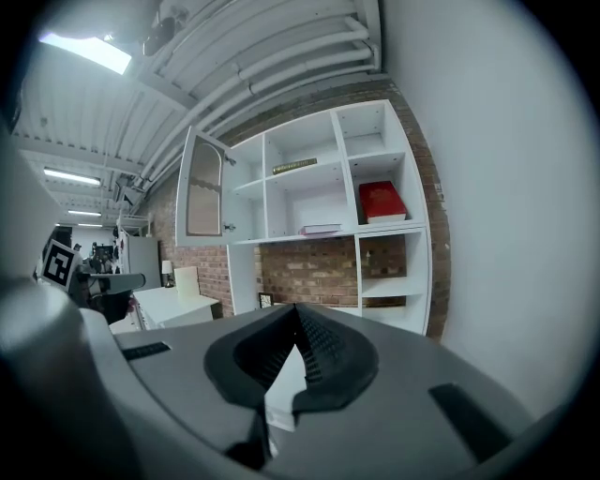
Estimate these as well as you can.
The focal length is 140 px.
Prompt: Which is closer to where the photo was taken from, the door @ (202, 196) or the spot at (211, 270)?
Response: door @ (202, 196)

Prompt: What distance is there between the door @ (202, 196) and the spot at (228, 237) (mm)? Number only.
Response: 271

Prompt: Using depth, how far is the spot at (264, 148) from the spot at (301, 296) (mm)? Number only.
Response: 968

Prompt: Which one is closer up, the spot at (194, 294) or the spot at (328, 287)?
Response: spot at (328, 287)

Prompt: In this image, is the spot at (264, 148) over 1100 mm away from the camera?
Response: no

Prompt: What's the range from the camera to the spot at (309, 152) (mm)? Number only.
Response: 872

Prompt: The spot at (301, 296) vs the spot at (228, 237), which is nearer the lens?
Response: spot at (228, 237)

